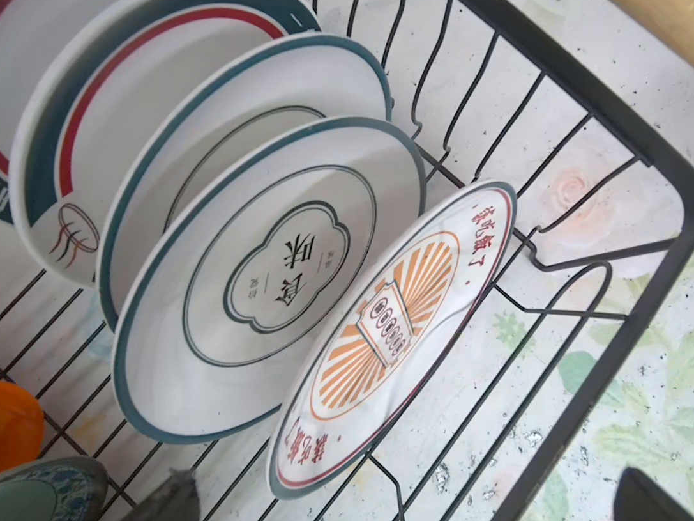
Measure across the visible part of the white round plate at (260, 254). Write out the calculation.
Physical size: about 15.7 cm
Edge pixels: (140, 430), (368, 118)
Apparent size = sqrt((368 - 140)^2 + (430 - 118)^2) = 386 px
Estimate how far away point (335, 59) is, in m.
0.20
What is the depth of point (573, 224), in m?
0.33
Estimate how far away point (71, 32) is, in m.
0.18
